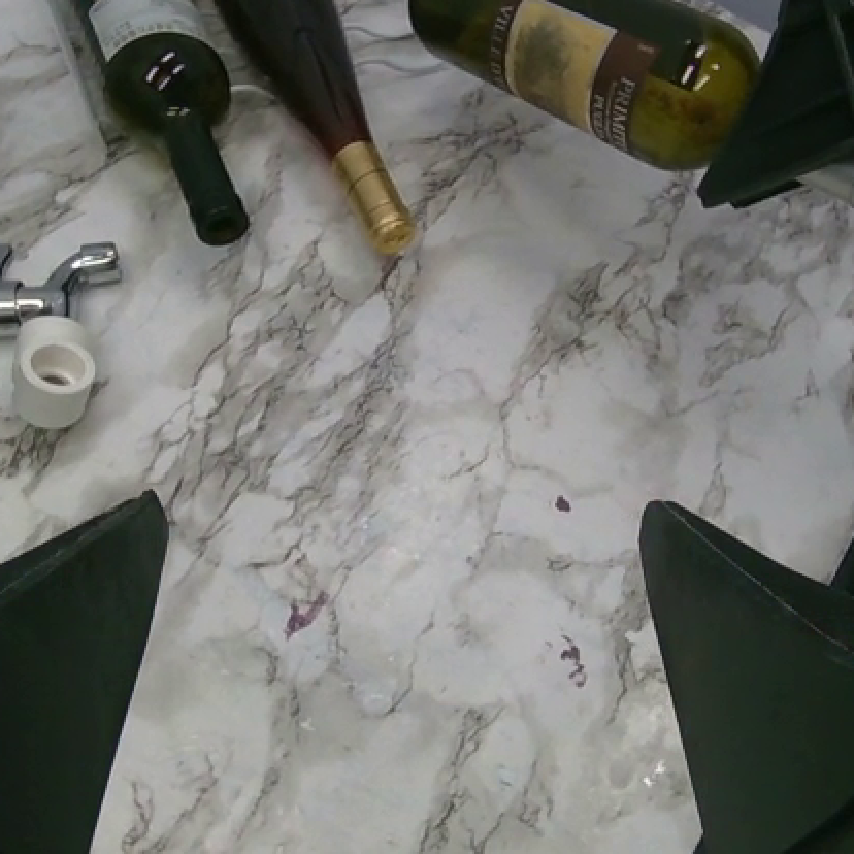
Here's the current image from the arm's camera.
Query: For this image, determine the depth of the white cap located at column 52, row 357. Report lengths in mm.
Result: 393mm
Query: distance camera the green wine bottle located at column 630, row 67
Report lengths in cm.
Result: 38.5cm
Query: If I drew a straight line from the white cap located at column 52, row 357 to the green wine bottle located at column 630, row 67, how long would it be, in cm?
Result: 31.3cm
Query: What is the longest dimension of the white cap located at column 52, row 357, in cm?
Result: 5.7cm
